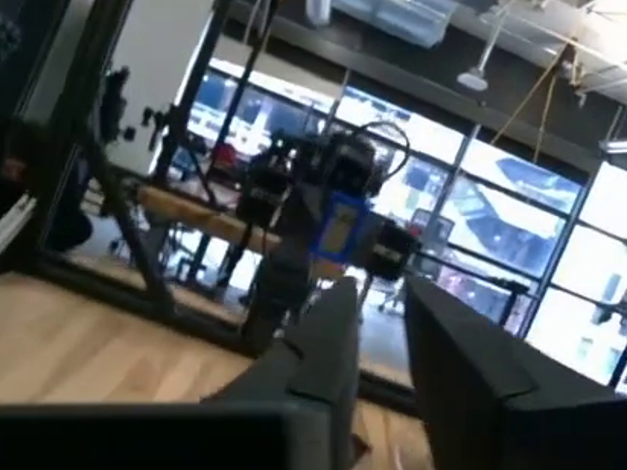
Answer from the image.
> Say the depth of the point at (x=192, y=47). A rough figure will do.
about 347 cm
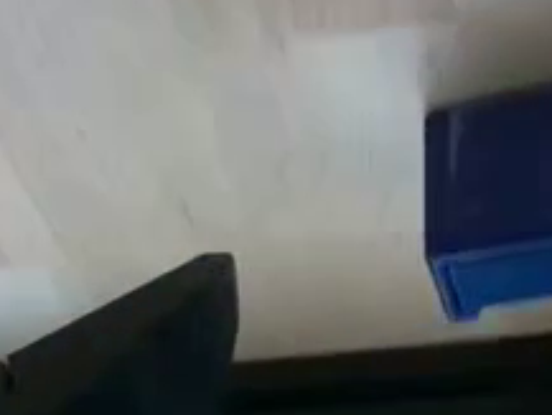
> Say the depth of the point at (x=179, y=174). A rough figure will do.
about 16 cm
